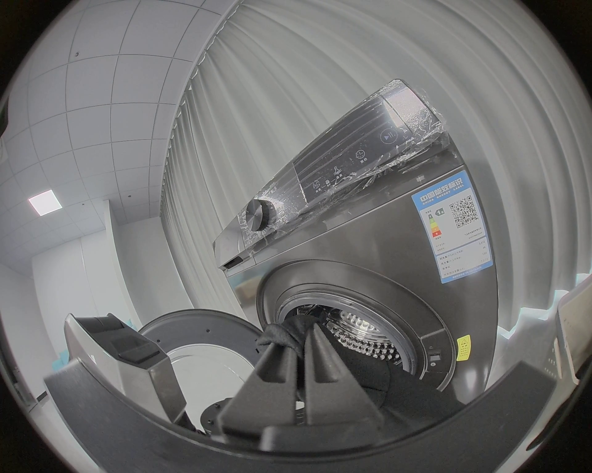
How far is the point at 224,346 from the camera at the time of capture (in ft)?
1.104

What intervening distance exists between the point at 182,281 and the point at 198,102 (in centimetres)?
345.9

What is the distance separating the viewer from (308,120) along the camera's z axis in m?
0.657

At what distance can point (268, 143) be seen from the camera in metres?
0.788

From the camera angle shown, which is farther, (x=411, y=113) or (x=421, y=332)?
(x=421, y=332)

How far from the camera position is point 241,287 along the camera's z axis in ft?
1.403

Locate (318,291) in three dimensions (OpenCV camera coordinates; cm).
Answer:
(3.9, 9.8, 27.3)

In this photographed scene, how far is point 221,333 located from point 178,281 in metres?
3.788

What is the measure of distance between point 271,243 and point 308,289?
110 mm

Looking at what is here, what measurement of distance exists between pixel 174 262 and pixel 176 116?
3051mm

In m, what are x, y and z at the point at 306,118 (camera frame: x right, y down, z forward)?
(0.049, -0.563, 0.659)

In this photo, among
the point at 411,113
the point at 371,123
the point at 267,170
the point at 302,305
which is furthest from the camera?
the point at 267,170

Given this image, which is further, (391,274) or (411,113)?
(391,274)

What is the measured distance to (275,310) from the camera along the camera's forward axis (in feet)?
1.230

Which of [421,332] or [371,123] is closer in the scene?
[371,123]

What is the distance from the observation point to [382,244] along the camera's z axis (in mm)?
179

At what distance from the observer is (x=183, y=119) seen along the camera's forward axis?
4.594ft

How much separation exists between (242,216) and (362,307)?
0.962 feet

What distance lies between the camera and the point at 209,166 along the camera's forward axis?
1126mm

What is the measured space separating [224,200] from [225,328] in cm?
94.8

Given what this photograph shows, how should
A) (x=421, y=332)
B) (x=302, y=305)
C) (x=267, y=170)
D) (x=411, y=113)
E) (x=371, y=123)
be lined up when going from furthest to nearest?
1. (x=267, y=170)
2. (x=302, y=305)
3. (x=421, y=332)
4. (x=371, y=123)
5. (x=411, y=113)

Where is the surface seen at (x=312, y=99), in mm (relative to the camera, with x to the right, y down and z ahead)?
(71, -611, 577)

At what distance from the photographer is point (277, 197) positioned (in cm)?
25.8
